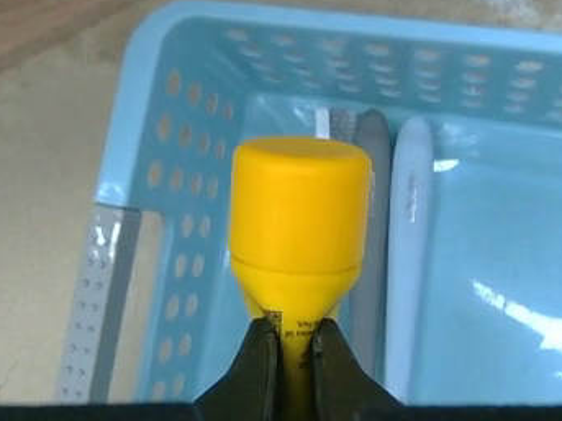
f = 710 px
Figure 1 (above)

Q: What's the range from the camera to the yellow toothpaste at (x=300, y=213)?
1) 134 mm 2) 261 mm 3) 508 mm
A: 1)
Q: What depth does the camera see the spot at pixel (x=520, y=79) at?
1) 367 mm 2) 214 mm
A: 2)
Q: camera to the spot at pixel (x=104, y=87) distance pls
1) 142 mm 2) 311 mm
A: 2)
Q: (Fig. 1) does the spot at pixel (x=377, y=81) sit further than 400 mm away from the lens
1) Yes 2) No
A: 2)
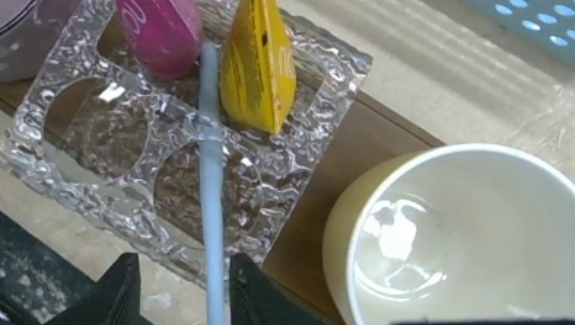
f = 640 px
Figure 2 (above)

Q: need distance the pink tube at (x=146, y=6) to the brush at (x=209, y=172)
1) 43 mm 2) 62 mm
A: 2)
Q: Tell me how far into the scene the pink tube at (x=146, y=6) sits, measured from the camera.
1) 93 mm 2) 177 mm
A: 2)
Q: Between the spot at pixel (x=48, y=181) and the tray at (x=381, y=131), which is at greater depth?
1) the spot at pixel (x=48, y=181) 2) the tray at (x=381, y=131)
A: 2)
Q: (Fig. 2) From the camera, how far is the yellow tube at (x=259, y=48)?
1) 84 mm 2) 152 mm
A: 2)
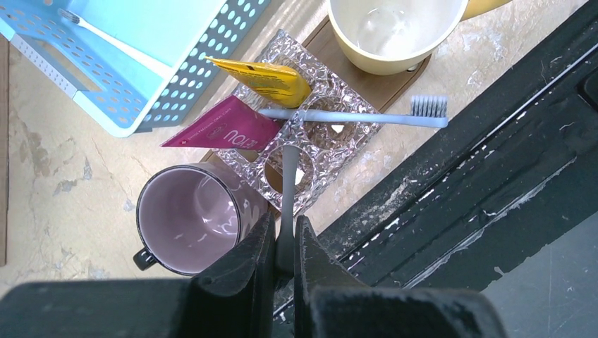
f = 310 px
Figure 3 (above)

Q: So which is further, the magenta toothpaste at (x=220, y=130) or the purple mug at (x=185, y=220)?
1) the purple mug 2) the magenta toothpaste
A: 1)
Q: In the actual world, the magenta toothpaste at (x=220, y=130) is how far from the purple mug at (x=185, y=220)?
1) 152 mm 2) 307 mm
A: 1)
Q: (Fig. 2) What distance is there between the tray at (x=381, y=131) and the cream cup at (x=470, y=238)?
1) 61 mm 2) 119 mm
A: 1)
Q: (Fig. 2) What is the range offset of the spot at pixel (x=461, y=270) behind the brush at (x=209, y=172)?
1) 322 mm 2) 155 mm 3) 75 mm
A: 3)
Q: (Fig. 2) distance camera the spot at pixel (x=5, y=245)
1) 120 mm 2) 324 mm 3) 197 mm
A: 2)
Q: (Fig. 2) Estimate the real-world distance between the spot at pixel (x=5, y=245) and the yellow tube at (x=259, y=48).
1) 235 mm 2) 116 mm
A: 1)
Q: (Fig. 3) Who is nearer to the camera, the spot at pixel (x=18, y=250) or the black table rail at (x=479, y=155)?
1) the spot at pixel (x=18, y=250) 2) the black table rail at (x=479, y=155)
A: 2)
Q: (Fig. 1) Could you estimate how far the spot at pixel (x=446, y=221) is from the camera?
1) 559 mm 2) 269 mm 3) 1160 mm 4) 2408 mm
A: 2)
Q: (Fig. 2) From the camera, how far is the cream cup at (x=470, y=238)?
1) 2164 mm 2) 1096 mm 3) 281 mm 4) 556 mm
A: 3)
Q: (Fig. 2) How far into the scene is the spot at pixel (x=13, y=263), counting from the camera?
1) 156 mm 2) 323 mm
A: 2)
